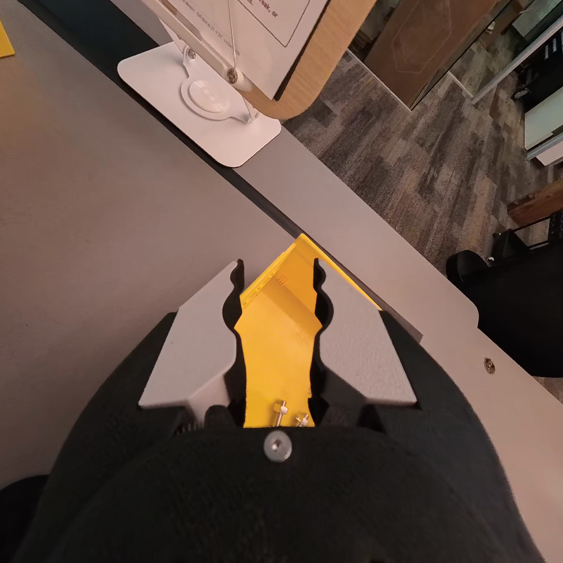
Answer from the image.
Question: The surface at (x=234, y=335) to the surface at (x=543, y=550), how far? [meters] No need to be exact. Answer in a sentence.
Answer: The actual distance between the surface at (x=234, y=335) and the surface at (x=543, y=550) is close to 0.75 m.

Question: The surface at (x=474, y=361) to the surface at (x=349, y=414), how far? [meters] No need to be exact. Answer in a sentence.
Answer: The actual distance between the surface at (x=474, y=361) and the surface at (x=349, y=414) is close to 0.60 m.

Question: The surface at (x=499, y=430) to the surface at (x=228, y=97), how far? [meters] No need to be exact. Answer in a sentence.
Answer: The actual distance between the surface at (x=499, y=430) and the surface at (x=228, y=97) is close to 0.80 m.

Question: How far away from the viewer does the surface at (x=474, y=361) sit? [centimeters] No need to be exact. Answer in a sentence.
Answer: The distance between the lens and the surface at (x=474, y=361) is 50 cm.

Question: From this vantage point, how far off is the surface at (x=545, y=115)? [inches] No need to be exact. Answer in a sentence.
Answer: From where the picture was taken, the surface at (x=545, y=115) is about 114 in away.

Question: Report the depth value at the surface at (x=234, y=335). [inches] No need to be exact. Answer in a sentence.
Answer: From the lens, the surface at (x=234, y=335) is about 3 in away.

